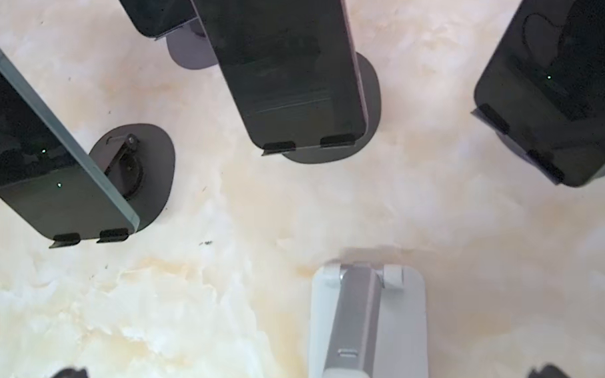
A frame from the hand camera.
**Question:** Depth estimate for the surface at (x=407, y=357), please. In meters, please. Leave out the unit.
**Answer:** 0.253

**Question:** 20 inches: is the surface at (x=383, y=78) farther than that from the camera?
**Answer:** No.

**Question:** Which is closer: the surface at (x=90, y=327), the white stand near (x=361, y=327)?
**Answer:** white stand near (x=361, y=327)

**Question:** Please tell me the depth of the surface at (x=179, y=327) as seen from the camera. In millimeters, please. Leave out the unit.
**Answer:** 302

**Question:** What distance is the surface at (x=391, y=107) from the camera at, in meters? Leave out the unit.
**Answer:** 0.298

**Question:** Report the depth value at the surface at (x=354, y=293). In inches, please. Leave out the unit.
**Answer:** 9.4

